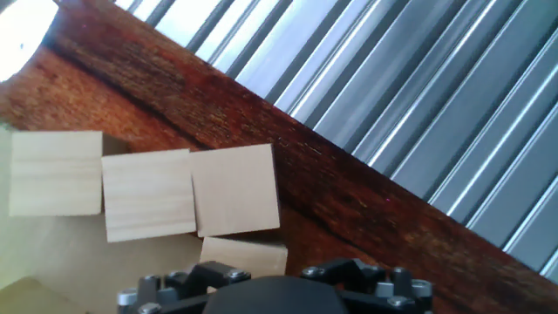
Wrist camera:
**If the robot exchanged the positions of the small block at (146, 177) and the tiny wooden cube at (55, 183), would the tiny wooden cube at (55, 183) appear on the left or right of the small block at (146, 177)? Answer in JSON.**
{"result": "right"}

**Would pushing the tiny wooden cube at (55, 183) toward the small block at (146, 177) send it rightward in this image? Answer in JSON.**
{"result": "yes"}

